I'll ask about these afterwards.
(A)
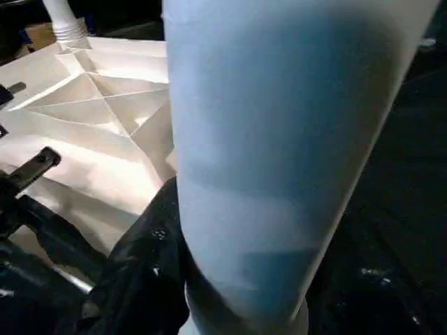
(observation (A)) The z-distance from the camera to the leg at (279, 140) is forty-seven millimetres.
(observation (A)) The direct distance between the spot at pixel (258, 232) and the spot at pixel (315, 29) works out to thirty-nine millimetres.
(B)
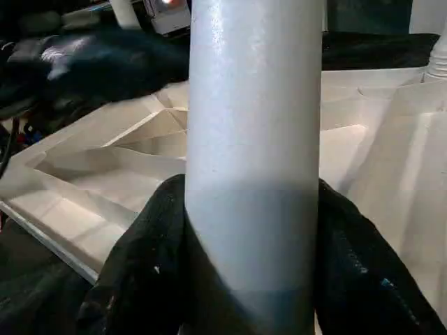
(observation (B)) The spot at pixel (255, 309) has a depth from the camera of seventy-three millimetres.
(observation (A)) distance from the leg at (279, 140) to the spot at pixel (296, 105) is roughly six millimetres
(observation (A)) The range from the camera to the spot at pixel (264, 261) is sixty-four millimetres.
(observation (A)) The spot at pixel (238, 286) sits sixty-nine millimetres from the camera.
